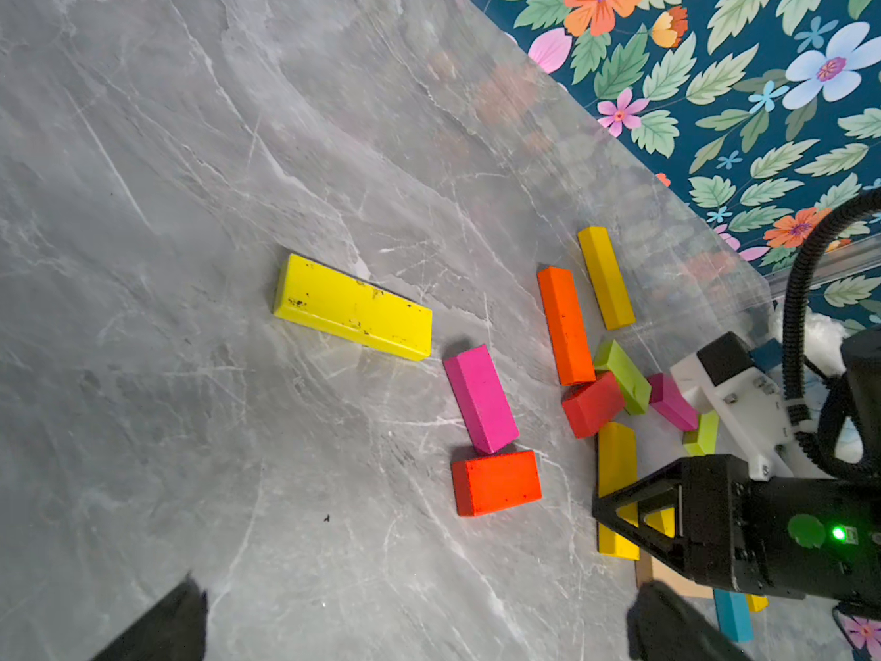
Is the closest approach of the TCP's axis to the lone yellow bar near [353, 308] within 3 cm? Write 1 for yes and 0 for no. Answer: 0
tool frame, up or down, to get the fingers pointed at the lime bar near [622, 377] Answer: down
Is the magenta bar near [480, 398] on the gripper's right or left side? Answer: right
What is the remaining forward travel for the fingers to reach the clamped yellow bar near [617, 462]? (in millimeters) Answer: 202
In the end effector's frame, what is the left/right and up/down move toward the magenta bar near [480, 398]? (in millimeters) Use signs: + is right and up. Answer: 31, -58
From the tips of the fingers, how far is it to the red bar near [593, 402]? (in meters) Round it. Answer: 0.28
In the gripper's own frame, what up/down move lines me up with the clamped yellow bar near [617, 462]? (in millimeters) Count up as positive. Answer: -134
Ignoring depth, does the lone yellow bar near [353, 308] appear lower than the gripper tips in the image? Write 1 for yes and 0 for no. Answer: 0
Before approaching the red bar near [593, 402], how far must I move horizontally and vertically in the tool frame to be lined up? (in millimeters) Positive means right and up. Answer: 126, -98
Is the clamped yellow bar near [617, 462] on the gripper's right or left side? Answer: right
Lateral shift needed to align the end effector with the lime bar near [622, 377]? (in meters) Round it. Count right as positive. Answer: 0.16
